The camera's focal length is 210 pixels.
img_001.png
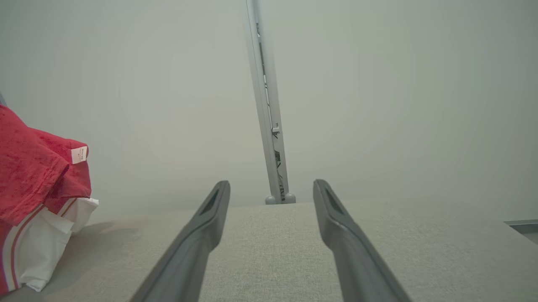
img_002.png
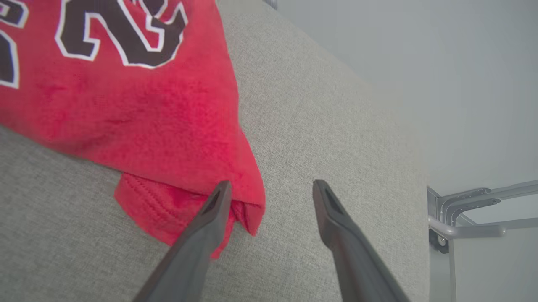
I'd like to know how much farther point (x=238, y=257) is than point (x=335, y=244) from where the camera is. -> It's 61 mm farther away.
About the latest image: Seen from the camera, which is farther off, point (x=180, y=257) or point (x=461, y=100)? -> Point (x=461, y=100), it's more distant.
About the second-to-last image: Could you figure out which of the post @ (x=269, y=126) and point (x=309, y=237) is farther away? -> I'd go with the post @ (x=269, y=126).
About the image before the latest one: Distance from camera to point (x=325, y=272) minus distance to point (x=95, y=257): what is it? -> Estimated -96 mm.
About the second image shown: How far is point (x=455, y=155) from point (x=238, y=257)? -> Best guess: 799 mm.
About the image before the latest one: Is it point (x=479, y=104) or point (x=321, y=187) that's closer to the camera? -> Point (x=321, y=187) is closest.
